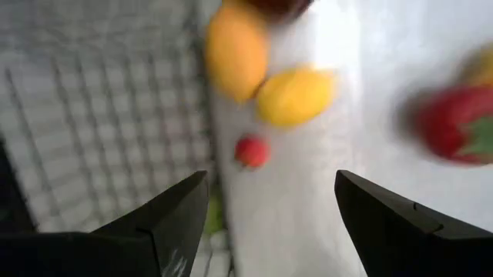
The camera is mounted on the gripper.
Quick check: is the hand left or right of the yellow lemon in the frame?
Left
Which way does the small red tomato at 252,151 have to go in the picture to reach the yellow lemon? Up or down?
Up
